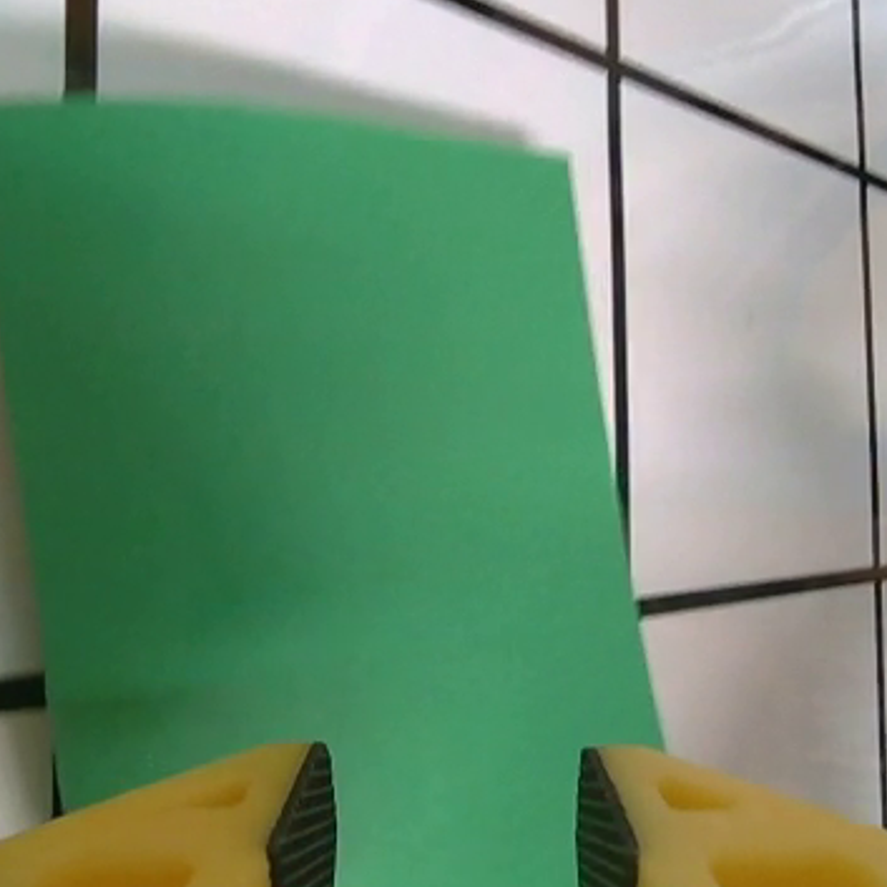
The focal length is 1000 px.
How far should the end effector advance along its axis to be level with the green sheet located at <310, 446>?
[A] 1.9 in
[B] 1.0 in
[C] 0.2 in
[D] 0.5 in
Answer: [A] 1.9 in
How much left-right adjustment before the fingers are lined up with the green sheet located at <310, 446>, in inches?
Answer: left: 0.7 in
